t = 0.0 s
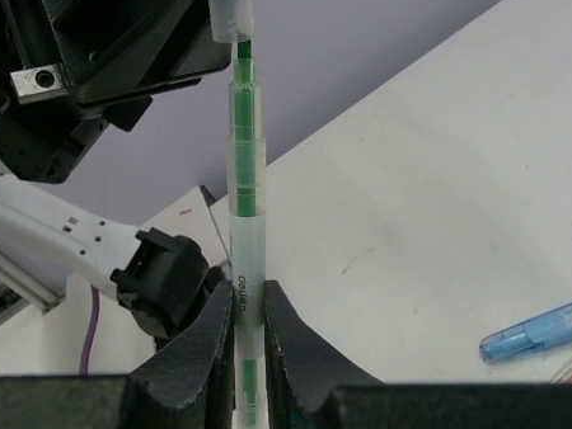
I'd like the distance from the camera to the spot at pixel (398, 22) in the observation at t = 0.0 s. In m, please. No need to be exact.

about 0.74 meters

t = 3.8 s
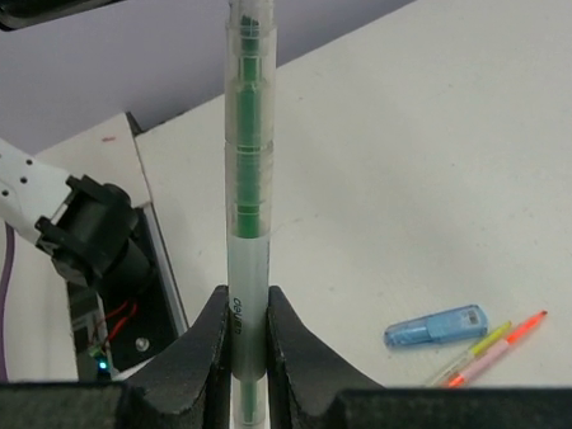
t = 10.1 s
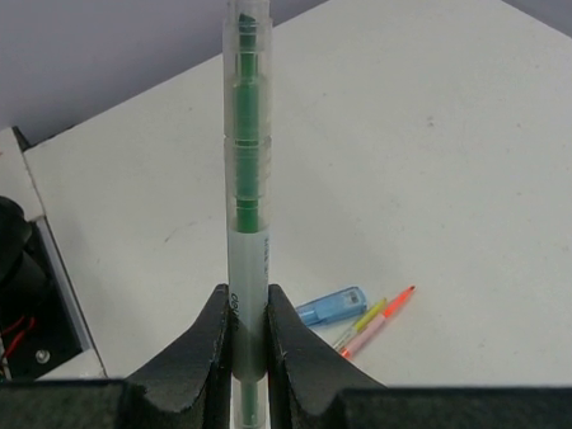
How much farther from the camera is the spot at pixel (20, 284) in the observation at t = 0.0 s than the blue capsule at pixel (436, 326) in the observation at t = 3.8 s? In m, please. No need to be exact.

0.30 meters

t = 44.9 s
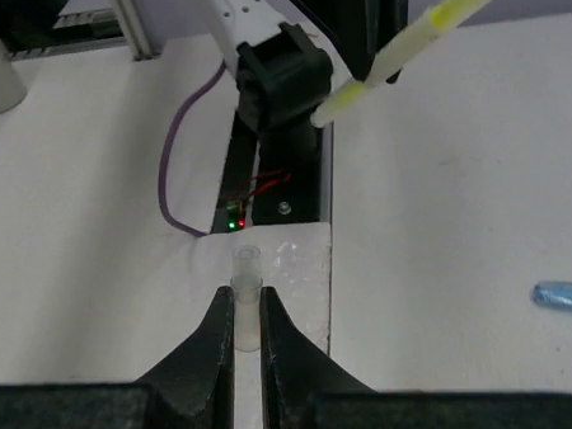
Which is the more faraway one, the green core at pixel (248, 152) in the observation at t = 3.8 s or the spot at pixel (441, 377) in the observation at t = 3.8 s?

the spot at pixel (441, 377) in the observation at t = 3.8 s

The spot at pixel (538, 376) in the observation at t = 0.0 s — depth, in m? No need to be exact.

about 0.38 meters

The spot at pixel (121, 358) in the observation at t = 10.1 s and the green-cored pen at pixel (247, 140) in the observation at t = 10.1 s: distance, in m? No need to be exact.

about 0.44 meters

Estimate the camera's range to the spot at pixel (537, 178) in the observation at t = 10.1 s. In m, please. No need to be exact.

about 0.55 meters

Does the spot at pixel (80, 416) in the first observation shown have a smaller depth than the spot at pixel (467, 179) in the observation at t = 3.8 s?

yes

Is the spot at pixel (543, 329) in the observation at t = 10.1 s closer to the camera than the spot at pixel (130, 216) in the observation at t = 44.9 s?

yes

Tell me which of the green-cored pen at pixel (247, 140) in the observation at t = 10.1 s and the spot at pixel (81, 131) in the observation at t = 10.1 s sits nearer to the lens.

the green-cored pen at pixel (247, 140) in the observation at t = 10.1 s

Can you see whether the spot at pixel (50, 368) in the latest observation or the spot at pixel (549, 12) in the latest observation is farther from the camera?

the spot at pixel (549, 12) in the latest observation

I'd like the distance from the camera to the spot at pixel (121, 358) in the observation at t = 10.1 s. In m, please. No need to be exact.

about 0.48 meters

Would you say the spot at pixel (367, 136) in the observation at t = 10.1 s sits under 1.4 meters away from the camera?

yes

